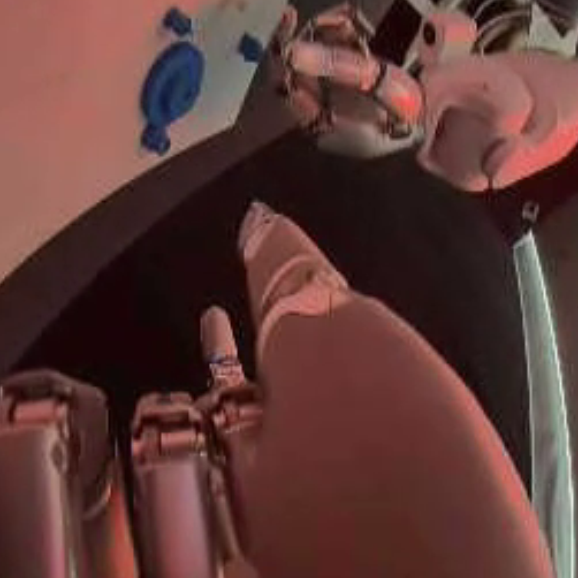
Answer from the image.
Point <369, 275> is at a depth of 1.138 m.
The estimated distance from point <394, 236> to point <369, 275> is 0.302 m.
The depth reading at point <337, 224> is 1.187 m.
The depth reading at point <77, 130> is 0.182 m.
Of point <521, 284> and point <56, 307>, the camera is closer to point <56, 307>.
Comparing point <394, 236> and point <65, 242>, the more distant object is point <394, 236>.
